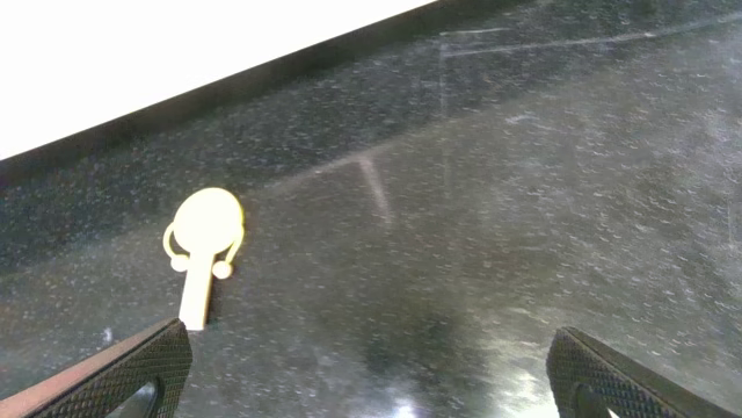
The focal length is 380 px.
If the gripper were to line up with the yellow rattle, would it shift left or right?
left
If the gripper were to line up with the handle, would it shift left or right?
left
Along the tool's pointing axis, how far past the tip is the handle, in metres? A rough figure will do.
around 0.12m
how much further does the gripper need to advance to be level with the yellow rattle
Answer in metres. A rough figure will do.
around 0.15m
